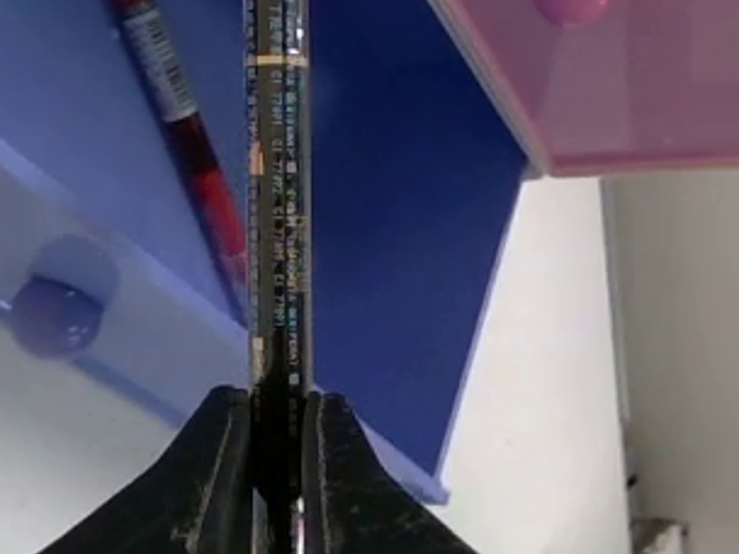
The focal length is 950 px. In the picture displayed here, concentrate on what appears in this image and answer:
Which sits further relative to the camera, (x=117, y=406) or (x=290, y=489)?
(x=117, y=406)

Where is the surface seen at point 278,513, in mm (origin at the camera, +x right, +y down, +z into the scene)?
(-13, 33, 132)

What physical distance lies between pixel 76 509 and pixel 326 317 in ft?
0.34

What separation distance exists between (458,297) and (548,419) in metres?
0.23

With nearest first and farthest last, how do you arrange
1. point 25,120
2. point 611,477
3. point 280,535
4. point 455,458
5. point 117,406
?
point 280,535
point 25,120
point 117,406
point 455,458
point 611,477

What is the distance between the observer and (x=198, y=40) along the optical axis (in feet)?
0.92

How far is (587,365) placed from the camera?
54.8cm

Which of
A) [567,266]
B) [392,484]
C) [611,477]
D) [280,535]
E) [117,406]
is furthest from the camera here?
[611,477]

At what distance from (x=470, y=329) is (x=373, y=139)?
0.298ft

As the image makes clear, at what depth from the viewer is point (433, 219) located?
30.8 cm

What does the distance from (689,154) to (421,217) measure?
8.4 centimetres

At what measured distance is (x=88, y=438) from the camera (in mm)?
251

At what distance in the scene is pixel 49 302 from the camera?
0.638ft

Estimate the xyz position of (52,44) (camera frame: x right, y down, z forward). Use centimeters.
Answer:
(-8.1, -5.9, 23.9)

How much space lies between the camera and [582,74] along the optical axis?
258mm

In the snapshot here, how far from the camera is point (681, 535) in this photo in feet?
2.18

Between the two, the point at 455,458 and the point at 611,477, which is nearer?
the point at 455,458

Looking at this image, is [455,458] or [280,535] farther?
[455,458]

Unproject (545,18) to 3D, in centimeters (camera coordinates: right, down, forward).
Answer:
(4.4, -6.5, 24.4)

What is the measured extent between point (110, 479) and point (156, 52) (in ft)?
0.39

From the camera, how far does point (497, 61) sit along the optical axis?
26.4 cm

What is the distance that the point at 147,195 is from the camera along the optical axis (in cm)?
26.4

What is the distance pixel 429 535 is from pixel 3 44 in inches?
7.34
